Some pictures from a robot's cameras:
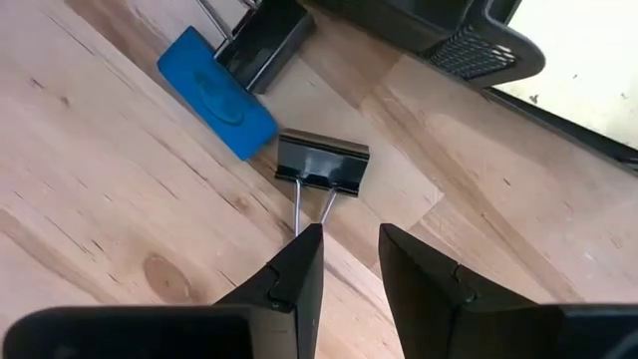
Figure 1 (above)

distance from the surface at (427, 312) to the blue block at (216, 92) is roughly 9.8 centimetres
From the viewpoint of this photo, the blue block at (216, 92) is 11.7 centimetres away.
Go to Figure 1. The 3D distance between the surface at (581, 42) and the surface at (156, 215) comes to 17.2 centimetres.
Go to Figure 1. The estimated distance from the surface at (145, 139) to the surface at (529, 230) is 15.8 centimetres.
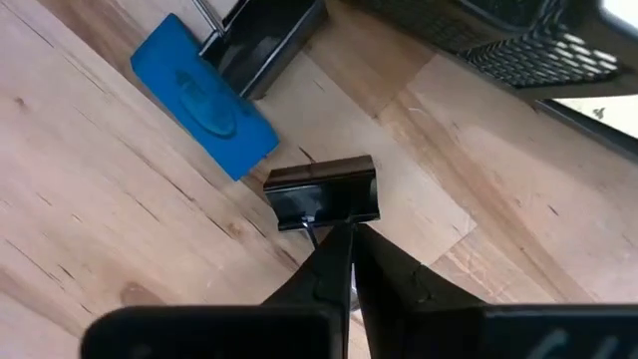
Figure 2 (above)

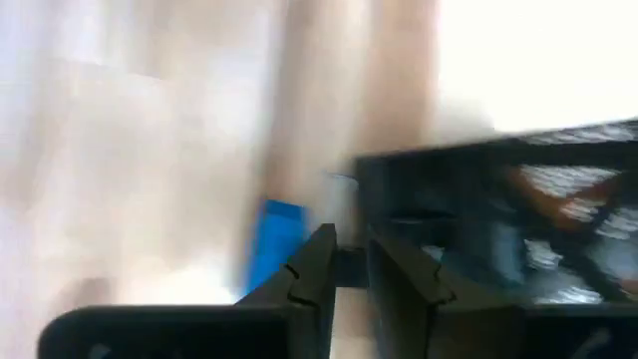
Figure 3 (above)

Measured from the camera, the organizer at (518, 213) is 15.2 centimetres away.
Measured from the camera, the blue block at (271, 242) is 15.0 centimetres away.
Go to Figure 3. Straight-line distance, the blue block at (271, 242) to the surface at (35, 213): 9.7 centimetres.
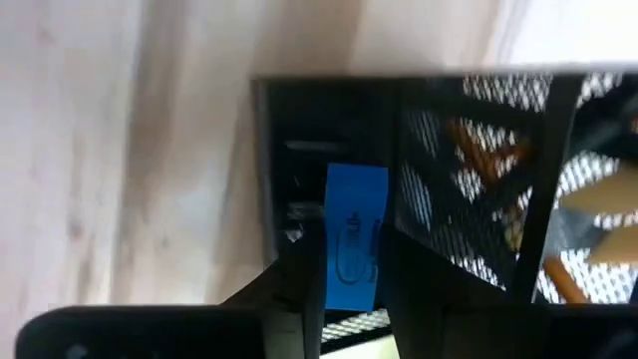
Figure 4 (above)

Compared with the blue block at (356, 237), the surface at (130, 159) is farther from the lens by 3.2 centimetres.
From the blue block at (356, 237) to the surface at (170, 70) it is 10.0 centimetres.
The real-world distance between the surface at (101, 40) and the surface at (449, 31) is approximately 15.2 centimetres.
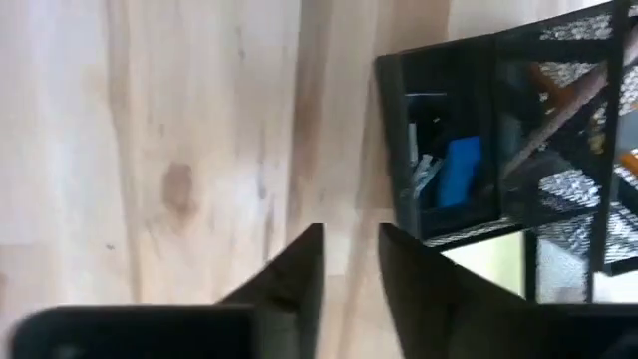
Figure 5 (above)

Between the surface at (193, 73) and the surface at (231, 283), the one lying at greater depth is the surface at (231, 283).
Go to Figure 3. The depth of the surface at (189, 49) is 14.4 centimetres.
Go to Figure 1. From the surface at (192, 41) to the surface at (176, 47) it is 0.7 centimetres.
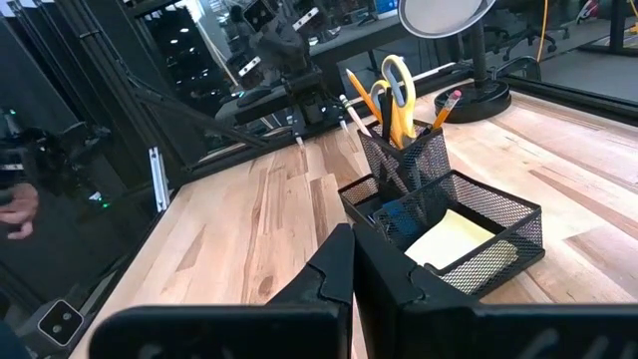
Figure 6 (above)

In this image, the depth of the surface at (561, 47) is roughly 308.1 centimetres.
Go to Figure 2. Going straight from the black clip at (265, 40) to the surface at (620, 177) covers 11.4 centimetres.
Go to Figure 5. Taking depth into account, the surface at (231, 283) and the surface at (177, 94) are 12.0 centimetres apart.
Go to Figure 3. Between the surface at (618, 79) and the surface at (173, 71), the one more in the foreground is the surface at (173, 71).
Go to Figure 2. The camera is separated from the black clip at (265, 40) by 8.5 centimetres.
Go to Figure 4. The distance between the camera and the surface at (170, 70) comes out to 13.1 centimetres.
